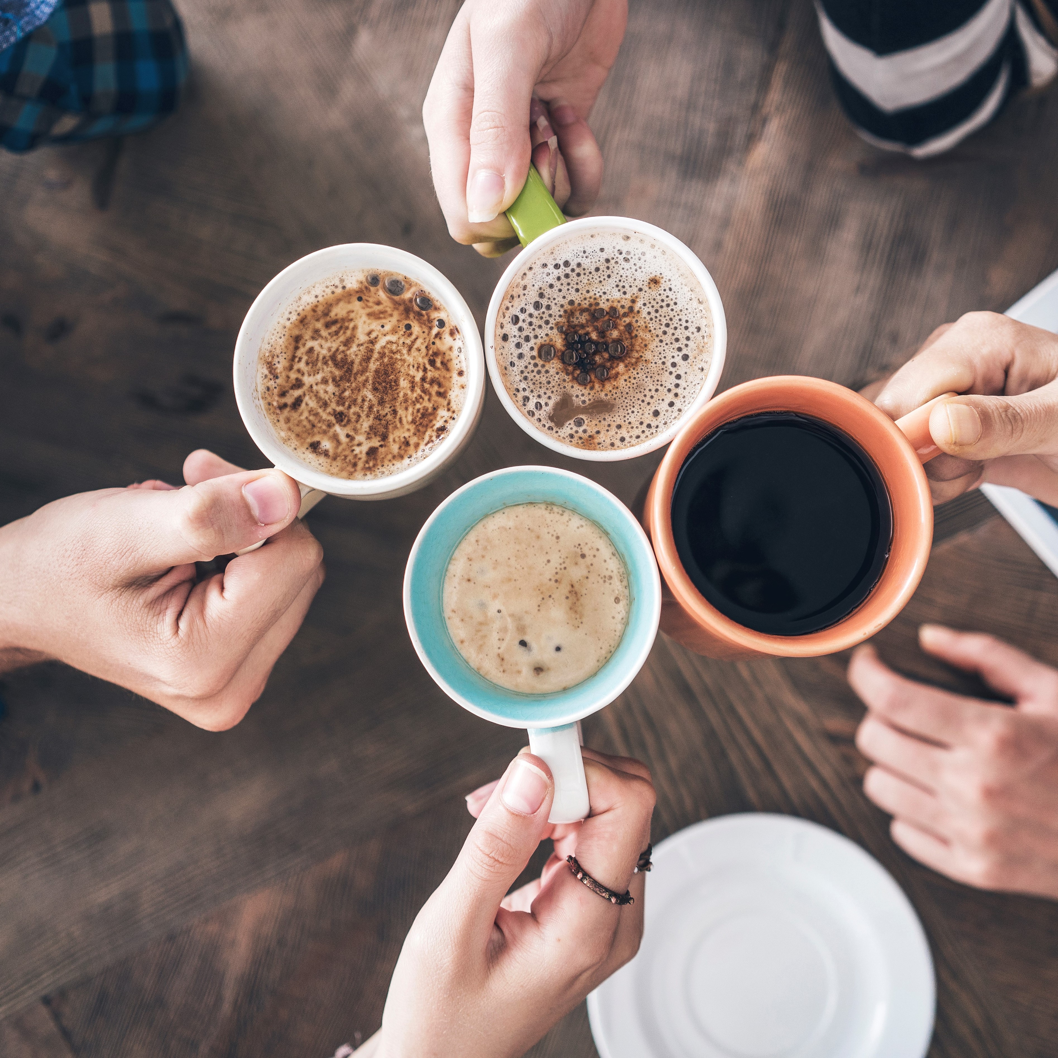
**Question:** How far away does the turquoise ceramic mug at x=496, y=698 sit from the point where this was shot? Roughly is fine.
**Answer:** 27 centimeters

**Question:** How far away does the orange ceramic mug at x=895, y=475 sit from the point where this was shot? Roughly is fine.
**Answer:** 26 centimeters

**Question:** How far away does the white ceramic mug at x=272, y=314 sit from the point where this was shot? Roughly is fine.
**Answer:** 28 centimeters

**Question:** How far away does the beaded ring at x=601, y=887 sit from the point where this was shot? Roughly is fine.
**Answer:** 28 centimeters

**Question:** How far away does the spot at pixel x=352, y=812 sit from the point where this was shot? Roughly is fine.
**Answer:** 35 centimeters

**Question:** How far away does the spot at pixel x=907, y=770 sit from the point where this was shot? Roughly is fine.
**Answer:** 34 centimeters

